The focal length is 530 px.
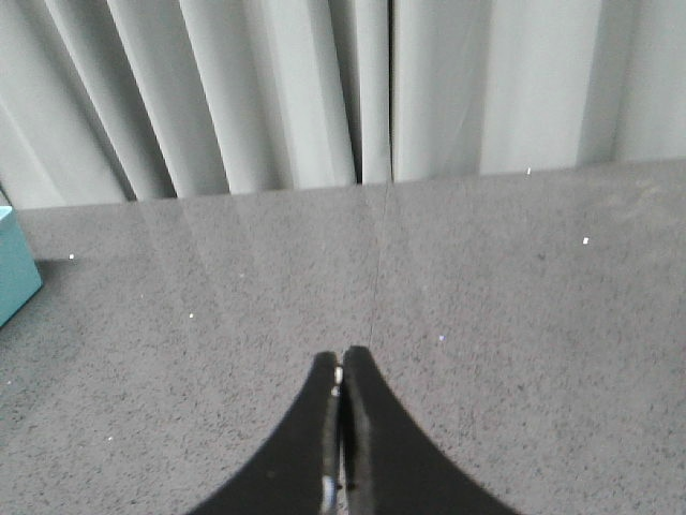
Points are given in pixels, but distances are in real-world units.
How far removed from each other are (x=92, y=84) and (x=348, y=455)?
0.735 m

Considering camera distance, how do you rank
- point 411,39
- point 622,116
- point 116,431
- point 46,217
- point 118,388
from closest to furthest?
1. point 116,431
2. point 118,388
3. point 411,39
4. point 622,116
5. point 46,217

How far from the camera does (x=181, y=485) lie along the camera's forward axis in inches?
15.23

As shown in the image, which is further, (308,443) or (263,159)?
(263,159)

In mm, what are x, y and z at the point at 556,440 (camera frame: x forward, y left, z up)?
(373, -152, -137)

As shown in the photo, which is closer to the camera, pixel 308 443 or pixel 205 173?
pixel 308 443

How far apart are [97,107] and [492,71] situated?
52.3 centimetres

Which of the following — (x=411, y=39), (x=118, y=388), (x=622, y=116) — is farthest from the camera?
(x=622, y=116)

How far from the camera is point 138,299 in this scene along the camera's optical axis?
0.587 m

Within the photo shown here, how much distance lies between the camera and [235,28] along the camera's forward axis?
2.178 ft

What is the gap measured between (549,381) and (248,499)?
0.401 m

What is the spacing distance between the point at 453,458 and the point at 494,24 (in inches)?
19.41

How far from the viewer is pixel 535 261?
542mm

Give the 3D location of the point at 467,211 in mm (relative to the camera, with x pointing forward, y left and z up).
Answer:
(638, -155, 40)

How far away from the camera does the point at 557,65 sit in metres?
0.628

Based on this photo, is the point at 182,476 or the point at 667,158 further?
the point at 667,158

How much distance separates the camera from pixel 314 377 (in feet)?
0.323

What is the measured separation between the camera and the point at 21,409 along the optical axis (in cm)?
47.4

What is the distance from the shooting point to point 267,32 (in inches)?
25.77

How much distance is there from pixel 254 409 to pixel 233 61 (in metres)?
0.449

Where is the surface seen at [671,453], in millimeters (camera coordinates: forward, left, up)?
(353, -221, -138)

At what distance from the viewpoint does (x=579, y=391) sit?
0.404 m

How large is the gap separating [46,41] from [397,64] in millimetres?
455
